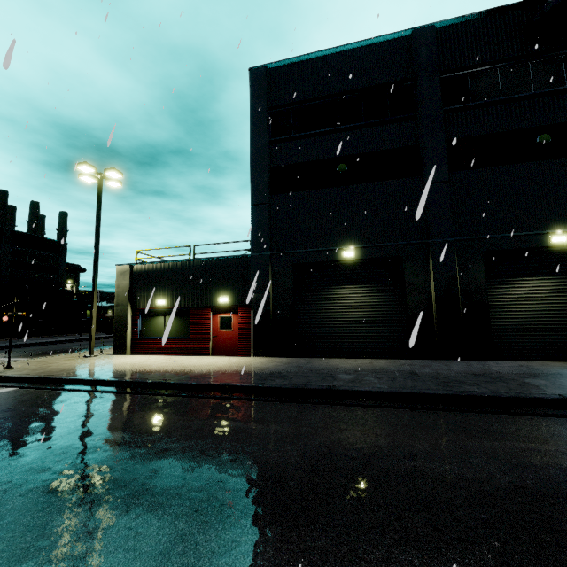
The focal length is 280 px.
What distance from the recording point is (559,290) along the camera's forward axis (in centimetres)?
1114

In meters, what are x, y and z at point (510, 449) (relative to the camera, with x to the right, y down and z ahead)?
(3.58, 2.62, 4.47)

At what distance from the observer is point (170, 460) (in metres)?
4.37

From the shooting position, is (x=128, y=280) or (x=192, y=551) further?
(x=128, y=280)

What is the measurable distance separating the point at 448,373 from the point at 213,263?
11132 mm

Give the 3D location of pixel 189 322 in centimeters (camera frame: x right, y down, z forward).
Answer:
(-490, 200, 1473)

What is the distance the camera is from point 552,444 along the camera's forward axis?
4613 mm

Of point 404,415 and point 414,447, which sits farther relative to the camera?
point 404,415

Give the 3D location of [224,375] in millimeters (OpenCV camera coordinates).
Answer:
(-1943, 3025, 9352)

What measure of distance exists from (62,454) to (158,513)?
105 inches

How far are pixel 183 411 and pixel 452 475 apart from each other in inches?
213

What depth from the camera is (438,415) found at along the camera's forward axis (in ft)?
19.6

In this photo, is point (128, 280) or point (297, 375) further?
point (128, 280)

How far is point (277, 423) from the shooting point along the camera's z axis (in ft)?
18.8

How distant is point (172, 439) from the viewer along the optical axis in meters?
5.10

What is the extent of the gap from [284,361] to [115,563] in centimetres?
961

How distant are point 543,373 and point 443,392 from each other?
4473mm

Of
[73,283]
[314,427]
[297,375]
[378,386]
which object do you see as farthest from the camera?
[73,283]

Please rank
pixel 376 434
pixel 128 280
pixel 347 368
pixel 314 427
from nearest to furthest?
pixel 376 434 → pixel 314 427 → pixel 347 368 → pixel 128 280

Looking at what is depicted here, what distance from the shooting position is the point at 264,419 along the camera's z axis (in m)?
6.00

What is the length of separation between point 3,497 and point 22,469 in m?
0.74

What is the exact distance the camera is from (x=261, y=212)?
13992mm

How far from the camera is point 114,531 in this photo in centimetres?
293
